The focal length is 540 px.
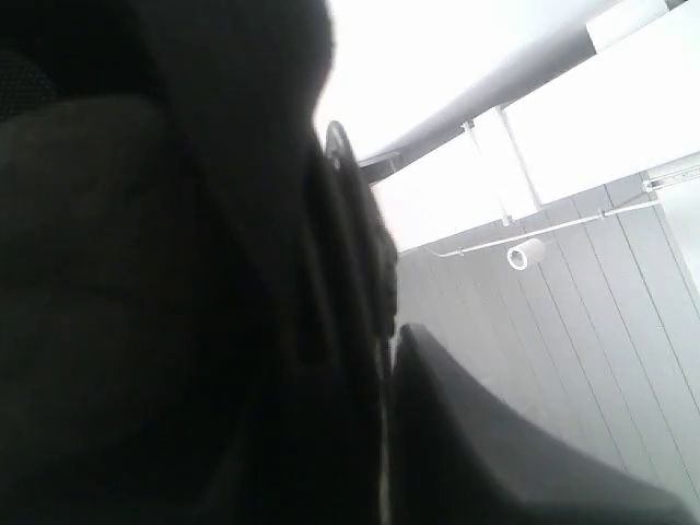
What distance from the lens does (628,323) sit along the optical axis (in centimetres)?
207.8

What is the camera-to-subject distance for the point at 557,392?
2.485 m

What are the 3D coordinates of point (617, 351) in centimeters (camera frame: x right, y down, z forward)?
(107.3, 45.3, 216.5)

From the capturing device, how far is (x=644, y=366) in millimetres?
2089

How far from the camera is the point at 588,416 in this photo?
2385 mm

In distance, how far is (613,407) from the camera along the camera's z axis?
2.277 metres

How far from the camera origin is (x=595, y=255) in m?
2.103

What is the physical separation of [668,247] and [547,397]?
1001mm

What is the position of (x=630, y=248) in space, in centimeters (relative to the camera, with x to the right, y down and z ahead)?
(102.7, 3.9, 197.4)

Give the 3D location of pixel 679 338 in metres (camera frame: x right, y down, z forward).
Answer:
(1.183, 0.359, 1.940)

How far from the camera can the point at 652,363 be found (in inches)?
81.11

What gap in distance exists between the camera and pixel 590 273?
2147 mm

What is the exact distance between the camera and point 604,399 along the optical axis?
229.9 centimetres
